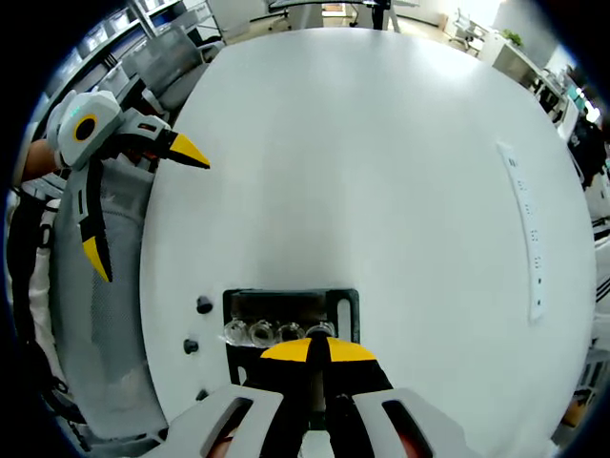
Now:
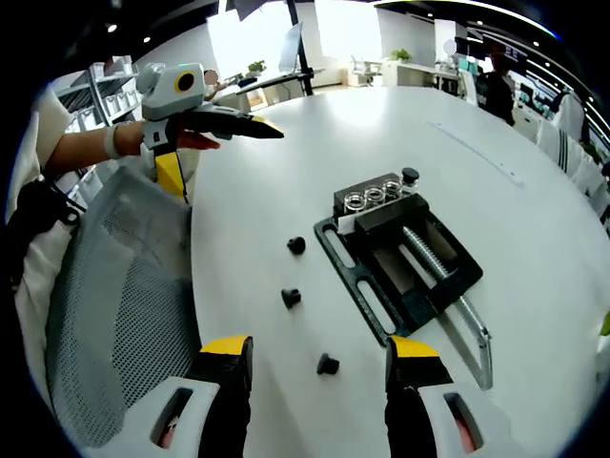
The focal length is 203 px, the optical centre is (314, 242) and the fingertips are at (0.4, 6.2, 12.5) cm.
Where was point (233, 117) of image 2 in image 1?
[151, 141]
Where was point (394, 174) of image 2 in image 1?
[321, 298]
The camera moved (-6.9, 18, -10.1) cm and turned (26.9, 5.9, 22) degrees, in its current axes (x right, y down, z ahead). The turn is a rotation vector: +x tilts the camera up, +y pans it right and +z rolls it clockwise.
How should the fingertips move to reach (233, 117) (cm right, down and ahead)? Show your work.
Match in image 1: (151, 141)
Lens distortion: too large to triangulate
Depth by eye ≈ 20.7 cm
Right of the camera ≈ -10.4 cm
Down from the camera ≈ -15.9 cm
From the fingertips = (right, down, depth) - fingertips = (-10.4, -15.9, 20.7) - (0.4, 6.2, 12.5) = (-10.8, -22.1, 8.2) cm
If I closed now, would that point be between the fingertips? no
